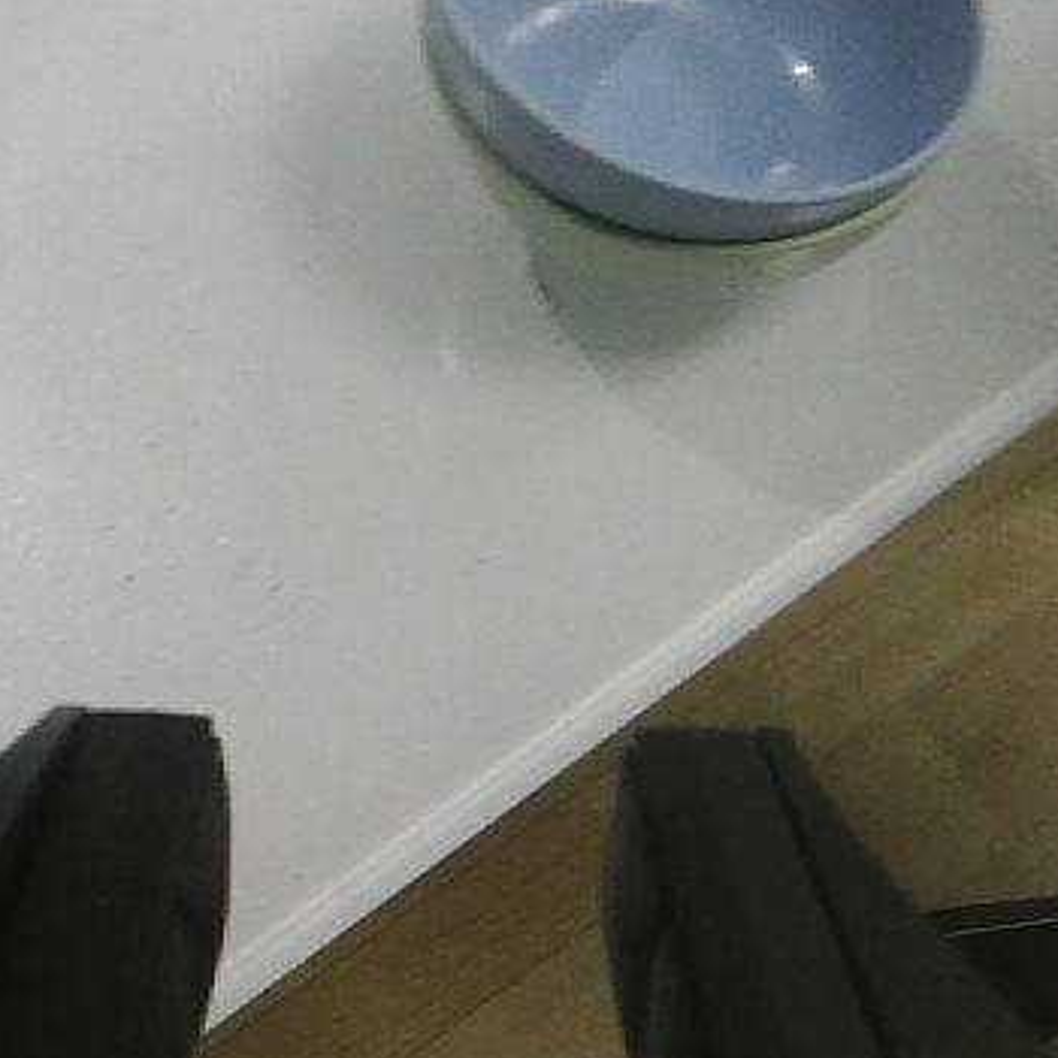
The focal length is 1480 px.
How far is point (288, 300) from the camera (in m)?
0.389
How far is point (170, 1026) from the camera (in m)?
0.091
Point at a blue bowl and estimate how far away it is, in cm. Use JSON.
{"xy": [708, 25], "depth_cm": 39.5}
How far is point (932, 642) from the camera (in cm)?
119.3
